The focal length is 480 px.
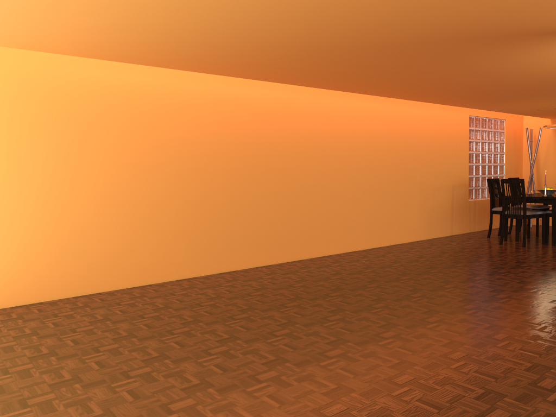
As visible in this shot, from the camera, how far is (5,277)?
3.39 m

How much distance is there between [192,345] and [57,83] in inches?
88.6

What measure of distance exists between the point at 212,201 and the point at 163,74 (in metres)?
1.17

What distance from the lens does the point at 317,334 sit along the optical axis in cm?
269

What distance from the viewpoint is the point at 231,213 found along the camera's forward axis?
4.53 meters

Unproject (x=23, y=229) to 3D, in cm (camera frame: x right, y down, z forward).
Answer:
(-182, 15, 344)

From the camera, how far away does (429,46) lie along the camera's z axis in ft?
10.4

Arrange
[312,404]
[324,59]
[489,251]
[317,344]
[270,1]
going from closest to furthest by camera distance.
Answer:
[312,404] < [270,1] < [317,344] < [324,59] < [489,251]

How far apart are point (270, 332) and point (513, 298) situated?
182 cm

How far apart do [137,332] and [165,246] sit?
4.60 feet

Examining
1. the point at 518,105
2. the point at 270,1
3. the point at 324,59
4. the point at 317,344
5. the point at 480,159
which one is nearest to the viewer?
the point at 270,1

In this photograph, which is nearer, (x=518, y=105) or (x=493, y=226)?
(x=518, y=105)

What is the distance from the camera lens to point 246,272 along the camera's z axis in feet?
14.7

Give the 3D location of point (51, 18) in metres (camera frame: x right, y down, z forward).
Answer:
(-1.15, -0.97, 2.45)

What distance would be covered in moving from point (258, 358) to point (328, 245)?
121 inches

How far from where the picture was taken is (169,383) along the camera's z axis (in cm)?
209

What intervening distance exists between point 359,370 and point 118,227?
2427 millimetres

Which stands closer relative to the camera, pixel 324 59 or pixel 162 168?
pixel 324 59

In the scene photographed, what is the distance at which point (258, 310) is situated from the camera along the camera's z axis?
3.19 metres

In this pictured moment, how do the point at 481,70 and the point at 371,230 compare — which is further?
the point at 371,230

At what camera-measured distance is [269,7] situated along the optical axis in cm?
236

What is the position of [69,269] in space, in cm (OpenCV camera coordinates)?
(-158, 46, 365)

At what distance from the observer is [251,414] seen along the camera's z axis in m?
1.81
